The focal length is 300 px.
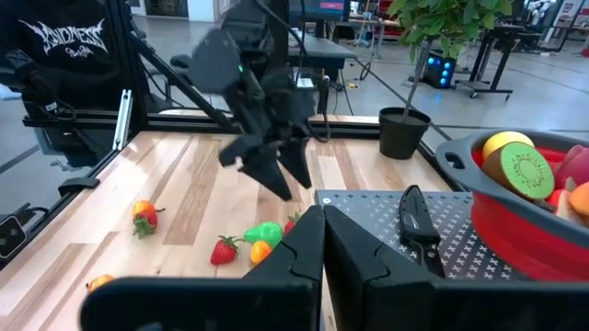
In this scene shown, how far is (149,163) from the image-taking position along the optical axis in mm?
638

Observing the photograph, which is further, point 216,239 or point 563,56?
point 563,56

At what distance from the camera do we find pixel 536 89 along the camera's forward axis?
4819mm

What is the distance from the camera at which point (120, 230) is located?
0.460m

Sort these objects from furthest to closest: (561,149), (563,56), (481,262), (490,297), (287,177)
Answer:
1. (563,56)
2. (287,177)
3. (561,149)
4. (481,262)
5. (490,297)

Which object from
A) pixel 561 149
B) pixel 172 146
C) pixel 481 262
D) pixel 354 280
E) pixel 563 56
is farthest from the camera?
pixel 563 56

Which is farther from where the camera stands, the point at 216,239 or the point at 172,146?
the point at 172,146

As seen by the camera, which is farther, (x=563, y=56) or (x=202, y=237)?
(x=563, y=56)

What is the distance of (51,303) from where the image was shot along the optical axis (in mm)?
348

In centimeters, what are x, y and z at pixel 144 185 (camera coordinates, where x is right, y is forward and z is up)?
(-28.8, 56.9, -3.4)

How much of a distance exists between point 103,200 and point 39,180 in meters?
2.037

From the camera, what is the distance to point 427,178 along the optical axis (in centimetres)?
66.1

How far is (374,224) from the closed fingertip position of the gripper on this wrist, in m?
0.211

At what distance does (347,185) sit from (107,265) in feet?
1.415

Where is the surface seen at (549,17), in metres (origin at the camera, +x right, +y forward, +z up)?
(4.195, 4.904, 2.464)

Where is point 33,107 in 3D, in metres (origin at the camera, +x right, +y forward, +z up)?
(-0.653, 0.742, 0.151)

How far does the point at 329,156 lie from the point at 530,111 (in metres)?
4.411

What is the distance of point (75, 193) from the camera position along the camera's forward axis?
0.532m

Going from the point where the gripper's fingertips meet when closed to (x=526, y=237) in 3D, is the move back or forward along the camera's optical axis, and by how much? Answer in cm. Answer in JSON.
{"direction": "forward", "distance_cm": 11.7}

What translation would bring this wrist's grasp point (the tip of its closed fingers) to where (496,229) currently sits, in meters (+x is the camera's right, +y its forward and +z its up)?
(0.162, 0.145, -0.035)

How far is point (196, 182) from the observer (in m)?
0.587

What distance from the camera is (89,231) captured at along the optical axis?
45.4 cm

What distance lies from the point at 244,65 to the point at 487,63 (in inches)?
214.25

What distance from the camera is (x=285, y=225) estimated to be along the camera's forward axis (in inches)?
19.48

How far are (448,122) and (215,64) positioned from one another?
3.569m

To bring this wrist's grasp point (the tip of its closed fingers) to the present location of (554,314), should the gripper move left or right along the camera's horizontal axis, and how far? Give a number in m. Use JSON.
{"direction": "right", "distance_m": 0.021}

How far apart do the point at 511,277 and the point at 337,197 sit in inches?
6.79
